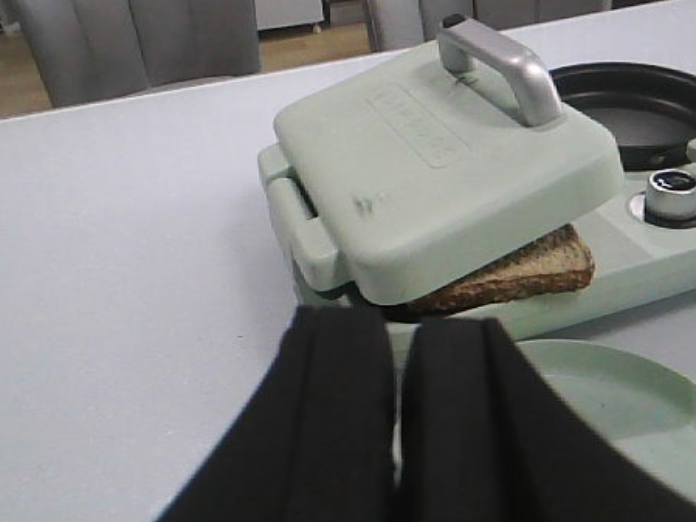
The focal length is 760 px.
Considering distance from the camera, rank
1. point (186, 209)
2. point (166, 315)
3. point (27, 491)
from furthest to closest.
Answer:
1. point (186, 209)
2. point (166, 315)
3. point (27, 491)

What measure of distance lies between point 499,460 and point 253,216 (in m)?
0.56

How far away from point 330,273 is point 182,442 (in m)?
0.12

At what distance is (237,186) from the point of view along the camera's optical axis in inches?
26.94

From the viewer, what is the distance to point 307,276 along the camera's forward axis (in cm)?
43.9

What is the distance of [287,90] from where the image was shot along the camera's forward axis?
857mm

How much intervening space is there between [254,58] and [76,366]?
1285 mm

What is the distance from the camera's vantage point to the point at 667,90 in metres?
0.61

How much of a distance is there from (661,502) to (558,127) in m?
0.38

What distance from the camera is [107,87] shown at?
1633 millimetres

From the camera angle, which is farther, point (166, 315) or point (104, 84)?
point (104, 84)

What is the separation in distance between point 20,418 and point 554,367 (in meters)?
0.31

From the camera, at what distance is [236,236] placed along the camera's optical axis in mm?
618

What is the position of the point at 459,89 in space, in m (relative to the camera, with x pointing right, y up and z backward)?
(0.075, 0.116, -0.506)

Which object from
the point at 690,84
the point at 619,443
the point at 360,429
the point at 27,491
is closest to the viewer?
the point at 360,429

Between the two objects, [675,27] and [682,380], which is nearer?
[682,380]

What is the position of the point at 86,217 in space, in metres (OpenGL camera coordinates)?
(-0.220, 0.038, -0.667)

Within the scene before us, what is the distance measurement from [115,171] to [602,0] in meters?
0.98

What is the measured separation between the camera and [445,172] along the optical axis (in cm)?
43.1

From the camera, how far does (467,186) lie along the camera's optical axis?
1.356ft

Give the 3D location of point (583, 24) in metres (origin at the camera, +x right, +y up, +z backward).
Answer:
(0.307, 0.309, -0.959)

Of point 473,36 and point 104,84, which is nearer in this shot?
point 473,36

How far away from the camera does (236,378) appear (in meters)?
0.48
